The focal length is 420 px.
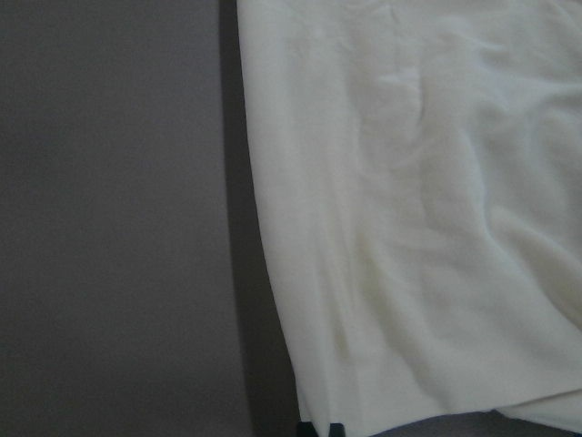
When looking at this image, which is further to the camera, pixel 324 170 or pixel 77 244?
pixel 324 170

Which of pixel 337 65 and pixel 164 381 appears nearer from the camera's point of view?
pixel 164 381

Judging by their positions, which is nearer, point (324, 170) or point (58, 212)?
point (58, 212)

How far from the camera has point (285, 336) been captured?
163 millimetres

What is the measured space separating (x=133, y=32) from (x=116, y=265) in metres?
0.104

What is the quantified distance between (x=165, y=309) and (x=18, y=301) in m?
0.052

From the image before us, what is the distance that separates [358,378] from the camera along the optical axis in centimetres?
16.8

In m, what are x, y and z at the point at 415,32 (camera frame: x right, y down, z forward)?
(0.062, -0.094, 0.210)

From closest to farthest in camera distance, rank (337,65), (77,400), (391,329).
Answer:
(77,400), (391,329), (337,65)

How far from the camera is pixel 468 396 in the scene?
6.87 inches

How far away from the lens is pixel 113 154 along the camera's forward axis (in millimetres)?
174

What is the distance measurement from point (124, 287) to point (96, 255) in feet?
0.054

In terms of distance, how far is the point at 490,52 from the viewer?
0.700 ft

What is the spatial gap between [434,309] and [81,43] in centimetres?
18.9

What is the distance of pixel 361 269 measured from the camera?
181 millimetres

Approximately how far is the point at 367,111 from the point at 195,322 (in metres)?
0.122

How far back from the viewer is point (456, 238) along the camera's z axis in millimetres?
188

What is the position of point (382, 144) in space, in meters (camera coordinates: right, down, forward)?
(0.042, -0.036, 0.197)

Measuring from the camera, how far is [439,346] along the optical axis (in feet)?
0.578

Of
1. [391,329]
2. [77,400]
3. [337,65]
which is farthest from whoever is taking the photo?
[337,65]

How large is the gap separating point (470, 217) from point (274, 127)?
0.096 meters

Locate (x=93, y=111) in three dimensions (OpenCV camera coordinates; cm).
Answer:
(-8.2, -4.6, 17.6)

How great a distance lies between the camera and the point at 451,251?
18.7cm
